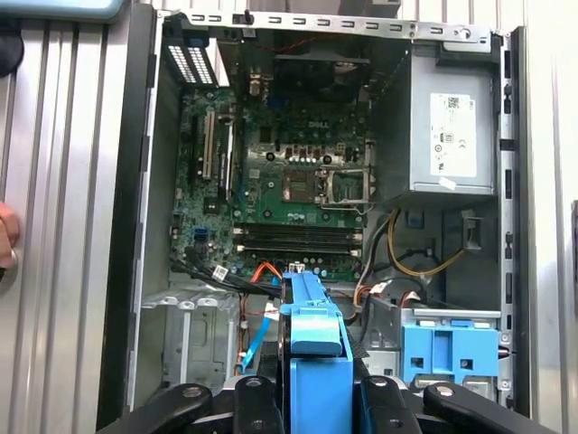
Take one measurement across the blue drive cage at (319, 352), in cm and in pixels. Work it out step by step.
True size ≈ 2.1 cm
Opposite edges: (291, 355), (350, 350)
Size in the image = √((350 - 291)² + (355 - 350)²) = 59 px
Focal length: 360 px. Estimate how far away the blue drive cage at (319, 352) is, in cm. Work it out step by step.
Depth = focal length · true size / size in the image = 360 · 2.1 / 59 = 12.8 cm
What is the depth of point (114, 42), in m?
0.495
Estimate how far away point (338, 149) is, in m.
0.457
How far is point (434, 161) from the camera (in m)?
0.327
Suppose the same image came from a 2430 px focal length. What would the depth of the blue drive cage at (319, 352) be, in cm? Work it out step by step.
Depth = focal length · true size / size in the image = 2430 · 2.1 / 59 = 86.5 cm
